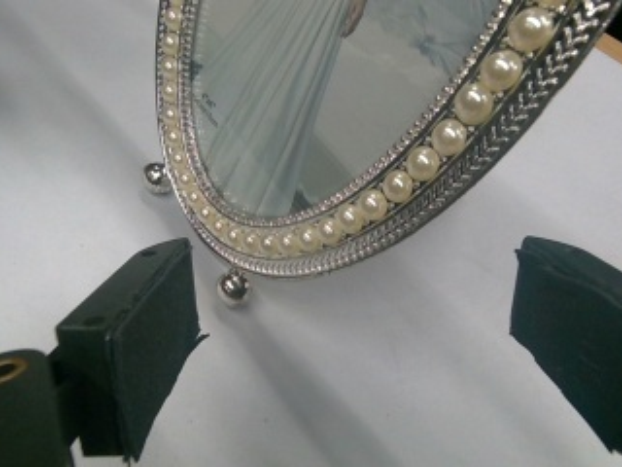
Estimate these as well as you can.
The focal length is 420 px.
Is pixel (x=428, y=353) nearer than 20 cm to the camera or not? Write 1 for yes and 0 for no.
1
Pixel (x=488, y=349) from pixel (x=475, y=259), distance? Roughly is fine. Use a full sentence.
distance from pixel (x=488, y=349) to pixel (x=475, y=259) is roughly 4 cm
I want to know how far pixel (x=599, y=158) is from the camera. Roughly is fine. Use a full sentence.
Pixel (x=599, y=158) sits 24 cm from the camera.
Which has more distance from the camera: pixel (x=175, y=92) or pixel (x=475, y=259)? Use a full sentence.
Out of pixel (x=475, y=259) and pixel (x=175, y=92), the one further from the camera is pixel (x=475, y=259).
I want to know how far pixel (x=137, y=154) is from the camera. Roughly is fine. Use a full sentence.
The range from the camera to pixel (x=137, y=154) is 17 cm.
